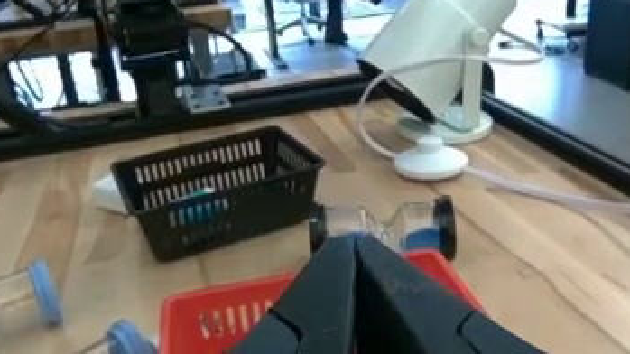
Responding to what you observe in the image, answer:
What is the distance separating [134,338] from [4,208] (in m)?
0.333

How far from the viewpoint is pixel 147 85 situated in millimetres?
697

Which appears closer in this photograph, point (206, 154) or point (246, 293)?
point (246, 293)

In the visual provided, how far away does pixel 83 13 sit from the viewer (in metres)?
1.679

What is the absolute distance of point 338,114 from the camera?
73.5 centimetres

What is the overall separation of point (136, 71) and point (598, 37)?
10.822 ft

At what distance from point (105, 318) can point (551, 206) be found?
0.352 m

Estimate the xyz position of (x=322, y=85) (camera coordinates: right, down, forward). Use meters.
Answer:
(0.009, -0.124, 0.801)

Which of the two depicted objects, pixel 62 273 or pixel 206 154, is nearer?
pixel 62 273

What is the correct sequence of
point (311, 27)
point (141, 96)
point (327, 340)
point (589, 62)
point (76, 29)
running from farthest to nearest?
point (311, 27)
point (589, 62)
point (76, 29)
point (141, 96)
point (327, 340)

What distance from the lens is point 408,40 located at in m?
0.578

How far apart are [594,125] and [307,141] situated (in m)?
2.556

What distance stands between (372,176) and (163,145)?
0.270 metres

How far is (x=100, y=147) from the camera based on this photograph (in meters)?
0.703

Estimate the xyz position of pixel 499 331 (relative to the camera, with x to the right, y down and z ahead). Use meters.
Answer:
(0.022, 0.018, 0.070)

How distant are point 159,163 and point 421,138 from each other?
24.7 centimetres

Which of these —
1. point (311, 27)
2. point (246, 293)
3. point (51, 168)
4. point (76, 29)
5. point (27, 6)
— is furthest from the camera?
point (311, 27)

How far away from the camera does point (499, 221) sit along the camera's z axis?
1.530ft

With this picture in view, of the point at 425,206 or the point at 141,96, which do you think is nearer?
the point at 425,206

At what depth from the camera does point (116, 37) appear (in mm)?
653

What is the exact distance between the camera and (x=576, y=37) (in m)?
3.811

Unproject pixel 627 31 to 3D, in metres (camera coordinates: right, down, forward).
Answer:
(1.673, -0.779, 3.144)

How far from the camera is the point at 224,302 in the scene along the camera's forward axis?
1.027ft
